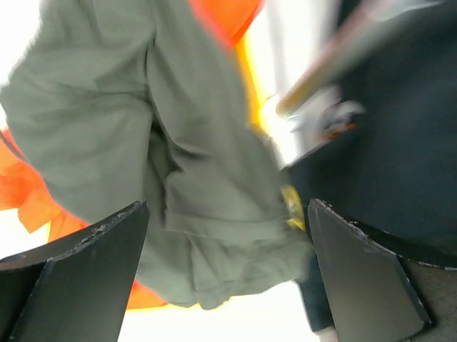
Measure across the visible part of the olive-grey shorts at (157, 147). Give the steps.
Actual size ≈ 21.5 cm
Edges: (51, 192), (246, 110)
Apparent size = √((246 - 51)² + (192 - 110)²) = 212 px
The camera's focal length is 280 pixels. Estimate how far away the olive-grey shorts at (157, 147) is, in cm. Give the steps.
Depth = focal length · actual size / apparent size = 280 · 21.5 / 212 = 28.4 cm
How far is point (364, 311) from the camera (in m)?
0.089
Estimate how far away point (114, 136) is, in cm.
26.5
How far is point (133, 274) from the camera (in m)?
0.126
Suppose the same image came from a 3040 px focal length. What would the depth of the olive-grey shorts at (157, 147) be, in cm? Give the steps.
Depth = focal length · actual size / apparent size = 3040 · 21.5 / 212 = 308.3 cm
